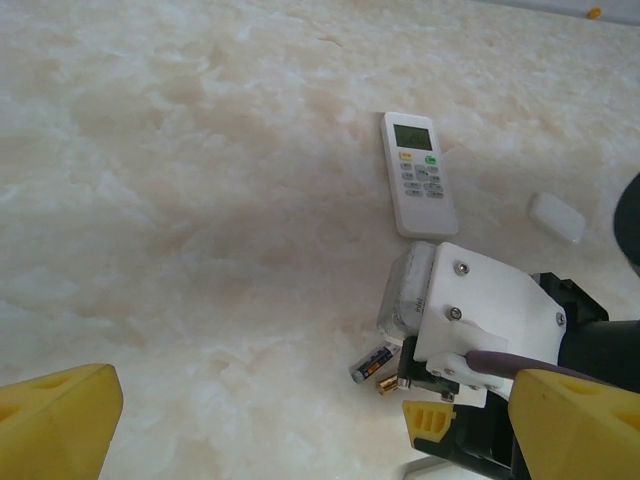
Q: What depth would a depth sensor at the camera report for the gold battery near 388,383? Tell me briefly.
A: 28.0 centimetres from the camera.
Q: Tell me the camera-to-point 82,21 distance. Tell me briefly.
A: About 35.5 centimetres from the camera.
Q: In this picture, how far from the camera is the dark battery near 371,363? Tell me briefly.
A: Depth: 28.1 centimetres.
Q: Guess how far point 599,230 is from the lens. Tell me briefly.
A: Roughly 41.1 centimetres.
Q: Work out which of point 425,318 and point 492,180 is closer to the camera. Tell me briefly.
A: Point 425,318.
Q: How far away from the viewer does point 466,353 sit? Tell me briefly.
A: It's 13.9 centimetres away.
